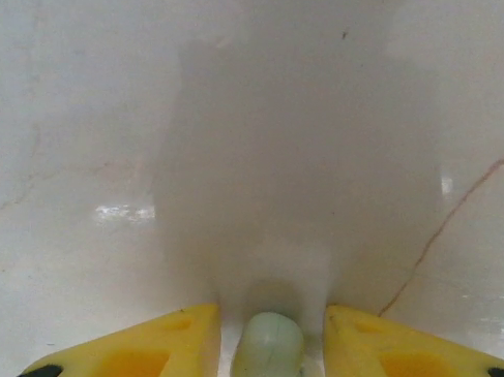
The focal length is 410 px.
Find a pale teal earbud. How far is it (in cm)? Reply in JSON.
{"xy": [268, 356], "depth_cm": 8.3}
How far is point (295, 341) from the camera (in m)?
0.087
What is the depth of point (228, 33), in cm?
6.2
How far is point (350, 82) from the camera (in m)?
0.064
